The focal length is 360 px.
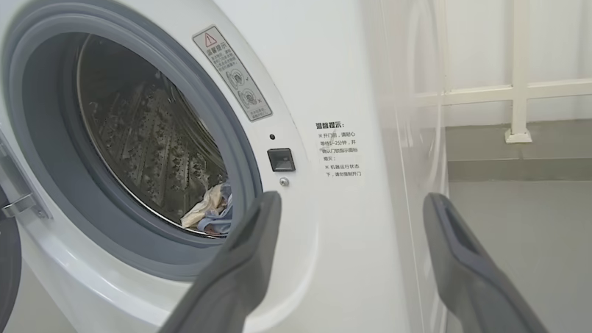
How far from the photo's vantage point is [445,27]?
0.894 metres

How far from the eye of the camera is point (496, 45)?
869mm

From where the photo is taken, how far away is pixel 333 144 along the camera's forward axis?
26.5 centimetres

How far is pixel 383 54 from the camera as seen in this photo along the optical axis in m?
0.250

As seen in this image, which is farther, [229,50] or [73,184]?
[73,184]

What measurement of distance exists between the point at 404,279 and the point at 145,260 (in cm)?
34.4

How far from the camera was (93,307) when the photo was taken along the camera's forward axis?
0.583 metres

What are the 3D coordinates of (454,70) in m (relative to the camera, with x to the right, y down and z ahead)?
(0.442, -0.268, 0.945)

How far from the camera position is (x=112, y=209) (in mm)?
537

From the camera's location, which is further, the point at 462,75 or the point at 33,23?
the point at 462,75

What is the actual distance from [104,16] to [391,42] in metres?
0.244

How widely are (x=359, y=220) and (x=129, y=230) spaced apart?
0.372 metres

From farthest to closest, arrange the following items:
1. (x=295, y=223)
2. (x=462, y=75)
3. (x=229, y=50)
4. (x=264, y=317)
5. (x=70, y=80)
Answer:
(x=462, y=75) > (x=70, y=80) > (x=264, y=317) > (x=295, y=223) > (x=229, y=50)

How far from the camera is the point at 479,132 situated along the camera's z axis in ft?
3.392

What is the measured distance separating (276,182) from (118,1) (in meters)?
0.203

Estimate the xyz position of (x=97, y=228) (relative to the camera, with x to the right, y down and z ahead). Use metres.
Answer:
(-0.256, 0.081, 0.503)

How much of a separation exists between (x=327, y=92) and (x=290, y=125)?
57 mm

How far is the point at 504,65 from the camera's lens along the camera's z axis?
0.885 meters

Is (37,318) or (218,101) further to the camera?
(37,318)

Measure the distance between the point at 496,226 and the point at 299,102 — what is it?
0.731 meters

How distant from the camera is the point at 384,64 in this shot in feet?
0.821

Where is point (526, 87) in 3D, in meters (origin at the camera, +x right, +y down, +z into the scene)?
(0.609, -0.208, 0.871)

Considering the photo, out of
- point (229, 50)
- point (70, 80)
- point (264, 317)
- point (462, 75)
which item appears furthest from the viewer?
point (462, 75)
